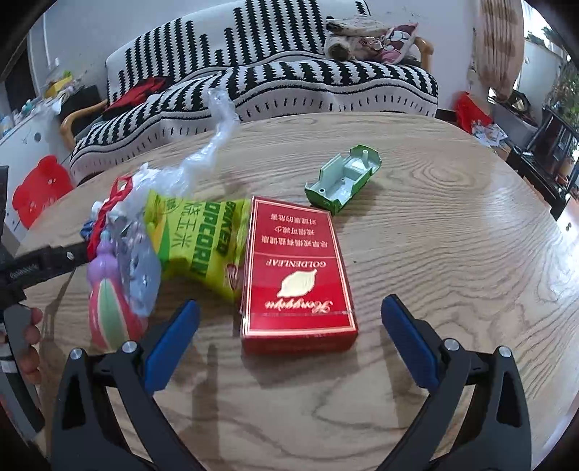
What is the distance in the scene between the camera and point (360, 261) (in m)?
0.148

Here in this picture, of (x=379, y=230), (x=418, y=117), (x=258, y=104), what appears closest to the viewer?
(x=379, y=230)

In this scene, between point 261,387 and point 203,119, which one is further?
point 203,119

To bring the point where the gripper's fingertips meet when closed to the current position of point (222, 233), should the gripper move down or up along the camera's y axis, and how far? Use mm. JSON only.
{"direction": "up", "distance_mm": 40}

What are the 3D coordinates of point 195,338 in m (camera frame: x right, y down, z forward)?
(-0.061, 0.064, 0.123)

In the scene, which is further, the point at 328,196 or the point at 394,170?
the point at 394,170

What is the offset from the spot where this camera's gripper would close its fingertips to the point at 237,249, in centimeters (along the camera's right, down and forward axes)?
(-3.4, -2.9, 0.7)

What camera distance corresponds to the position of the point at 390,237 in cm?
15.8

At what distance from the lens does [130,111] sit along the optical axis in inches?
23.81

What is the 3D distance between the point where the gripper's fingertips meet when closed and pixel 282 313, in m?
0.031

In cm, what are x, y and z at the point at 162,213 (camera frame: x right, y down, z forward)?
(-8.3, -1.6, 12.7)

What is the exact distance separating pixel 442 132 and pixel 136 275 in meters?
0.434

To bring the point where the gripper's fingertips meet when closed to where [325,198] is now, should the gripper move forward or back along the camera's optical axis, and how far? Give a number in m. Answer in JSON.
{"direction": "forward", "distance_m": 0.031}

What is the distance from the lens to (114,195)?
134mm

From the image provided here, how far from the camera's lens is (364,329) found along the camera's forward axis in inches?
4.65

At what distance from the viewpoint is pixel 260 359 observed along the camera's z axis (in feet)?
0.371

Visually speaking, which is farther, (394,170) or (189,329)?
(394,170)

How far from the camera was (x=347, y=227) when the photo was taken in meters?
0.168

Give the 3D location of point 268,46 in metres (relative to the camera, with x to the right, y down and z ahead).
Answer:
(-0.111, -0.951, 0.800)

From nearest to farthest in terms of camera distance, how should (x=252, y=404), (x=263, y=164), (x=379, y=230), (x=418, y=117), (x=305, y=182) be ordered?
(x=252, y=404) < (x=379, y=230) < (x=305, y=182) < (x=263, y=164) < (x=418, y=117)

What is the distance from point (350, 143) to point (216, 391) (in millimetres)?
284

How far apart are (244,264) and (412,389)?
0.119 metres

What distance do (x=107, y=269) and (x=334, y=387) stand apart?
0.148 metres

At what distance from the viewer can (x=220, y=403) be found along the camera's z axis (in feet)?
0.314

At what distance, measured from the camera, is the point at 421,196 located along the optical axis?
183 mm

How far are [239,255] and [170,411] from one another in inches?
4.45

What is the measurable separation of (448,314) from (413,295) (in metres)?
0.030
